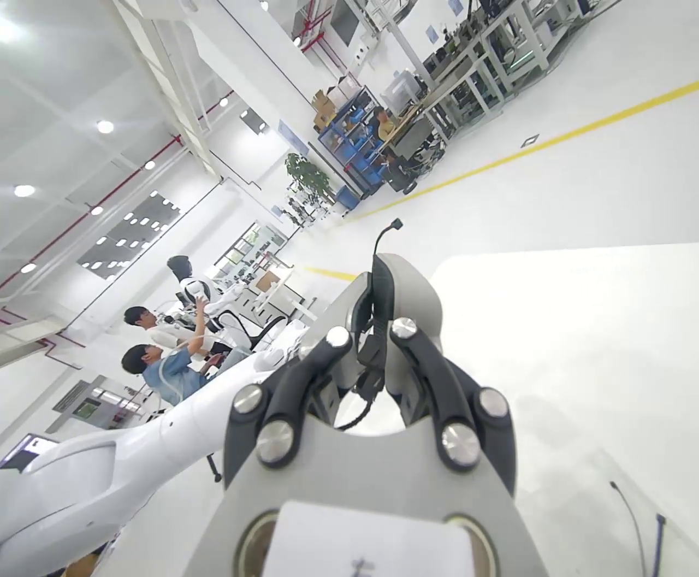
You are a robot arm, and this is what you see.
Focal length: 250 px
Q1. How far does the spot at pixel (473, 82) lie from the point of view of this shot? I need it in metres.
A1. 2.98 m

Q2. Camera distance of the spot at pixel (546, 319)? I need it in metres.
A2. 0.36 m

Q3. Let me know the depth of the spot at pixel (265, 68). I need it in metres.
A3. 4.22 m

